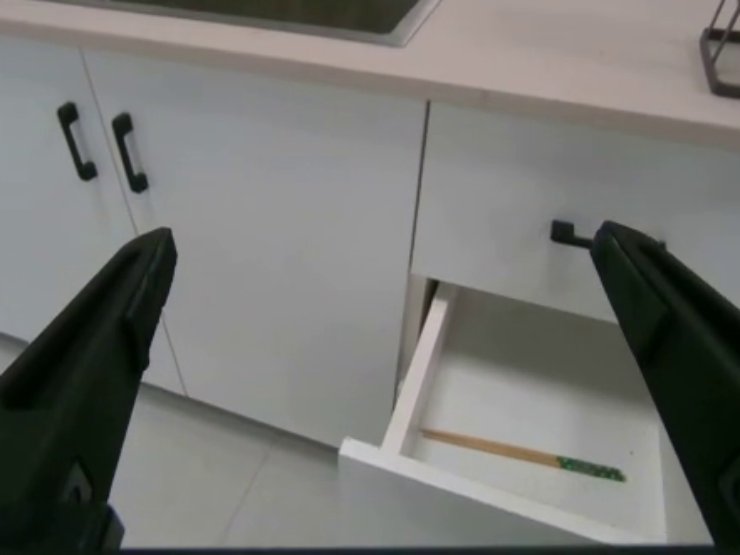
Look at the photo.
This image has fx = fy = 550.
(1) how much further is point (215, 414) than point (312, 173) from the cam
[centimetres]
Solution: about 43.2 cm
(2) How far does the camera sit from point (338, 193) in centimetres?
Solution: about 58.1 cm
(3) What's the camera depth reading for point (321, 195) in centimetres?
Solution: about 58.9 cm
(4) If I drew a straight line from point (215, 72) to point (321, 195), how long would it be in centimetres?
Solution: about 16.0 cm
(5) Guess how far point (479, 364) is from the lens. [centimetres]
Solution: about 74.7 cm
